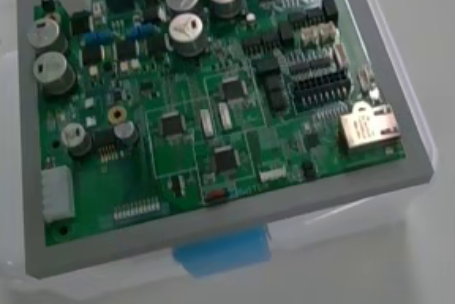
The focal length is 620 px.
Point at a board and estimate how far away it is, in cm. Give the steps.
Position in the image: (291, 78)
Edges: (40, 120), (361, 41)
Size in pixels = √((361 − 40)² + (120 − 41)²) = 331 px
Actual size ≈ 16.9 cm
Distance from the camera = focal length × actual size ÷ size in pixels = 620 × 16.9 ÷ 331 = 31.7 cm
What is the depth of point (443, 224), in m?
0.41
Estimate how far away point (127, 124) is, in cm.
30.0
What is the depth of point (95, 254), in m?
0.28
